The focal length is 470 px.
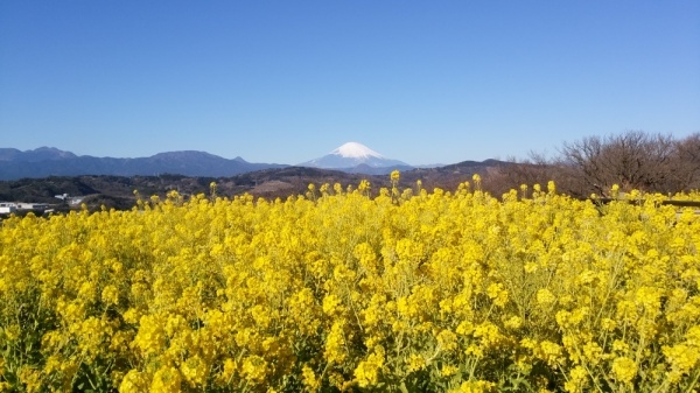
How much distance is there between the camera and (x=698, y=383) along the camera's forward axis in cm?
308

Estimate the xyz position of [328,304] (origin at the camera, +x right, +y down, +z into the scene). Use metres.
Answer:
(-0.17, 0.85, 3.71)

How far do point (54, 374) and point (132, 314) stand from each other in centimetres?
77

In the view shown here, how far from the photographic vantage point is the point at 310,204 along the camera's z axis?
441 inches

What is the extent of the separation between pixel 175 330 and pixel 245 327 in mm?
482

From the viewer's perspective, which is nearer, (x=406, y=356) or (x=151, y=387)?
(x=151, y=387)

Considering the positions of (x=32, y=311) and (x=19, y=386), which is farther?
(x=32, y=311)

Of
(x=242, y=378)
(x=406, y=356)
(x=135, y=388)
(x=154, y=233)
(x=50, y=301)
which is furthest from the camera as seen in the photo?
(x=154, y=233)

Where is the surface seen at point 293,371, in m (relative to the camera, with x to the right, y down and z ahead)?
(-0.41, 1.26, 3.42)

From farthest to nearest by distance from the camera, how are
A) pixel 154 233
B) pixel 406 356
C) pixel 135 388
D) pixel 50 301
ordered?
pixel 154 233 → pixel 50 301 → pixel 406 356 → pixel 135 388

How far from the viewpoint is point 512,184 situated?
32281 mm

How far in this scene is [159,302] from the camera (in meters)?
3.89

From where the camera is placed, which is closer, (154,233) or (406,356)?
(406,356)

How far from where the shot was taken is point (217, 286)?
5.21 metres

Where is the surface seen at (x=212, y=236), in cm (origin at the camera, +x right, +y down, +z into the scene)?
(-207, 60, 718)

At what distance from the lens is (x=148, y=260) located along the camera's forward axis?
6.89m

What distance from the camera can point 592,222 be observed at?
6.98 metres

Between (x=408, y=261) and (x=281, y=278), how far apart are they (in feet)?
4.01

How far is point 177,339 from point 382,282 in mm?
2044

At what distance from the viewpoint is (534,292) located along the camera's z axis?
170 inches

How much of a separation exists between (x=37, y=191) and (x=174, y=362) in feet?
269

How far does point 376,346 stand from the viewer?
321 centimetres

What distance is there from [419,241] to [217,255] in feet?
8.04
